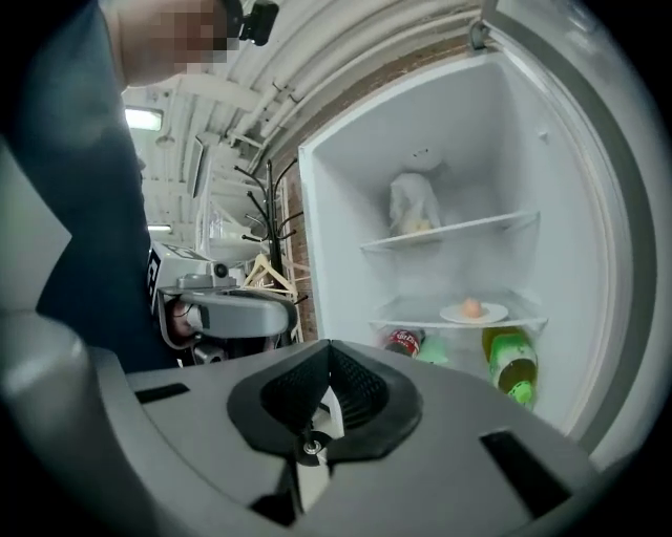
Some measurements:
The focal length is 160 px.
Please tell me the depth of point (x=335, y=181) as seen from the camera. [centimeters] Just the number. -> 37.8
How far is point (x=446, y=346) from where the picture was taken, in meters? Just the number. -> 0.483
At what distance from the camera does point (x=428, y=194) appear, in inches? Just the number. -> 14.7
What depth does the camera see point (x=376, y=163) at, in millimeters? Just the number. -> 364
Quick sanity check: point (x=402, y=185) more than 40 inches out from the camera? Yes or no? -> no
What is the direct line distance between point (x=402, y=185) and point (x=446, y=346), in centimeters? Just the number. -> 57.7
